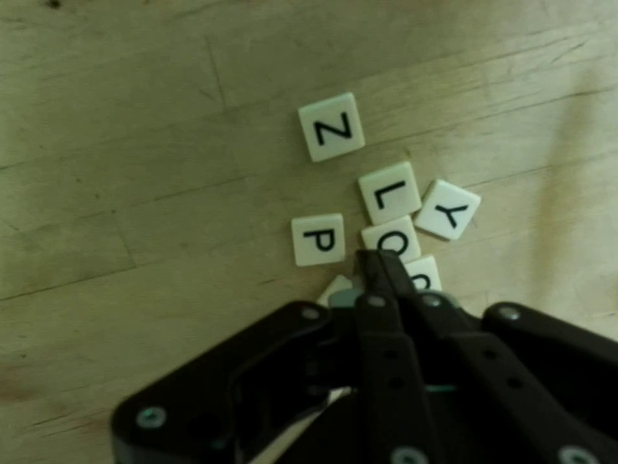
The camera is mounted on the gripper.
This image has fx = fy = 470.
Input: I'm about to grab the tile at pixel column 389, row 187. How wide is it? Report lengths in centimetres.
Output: Just about 1.9 centimetres.
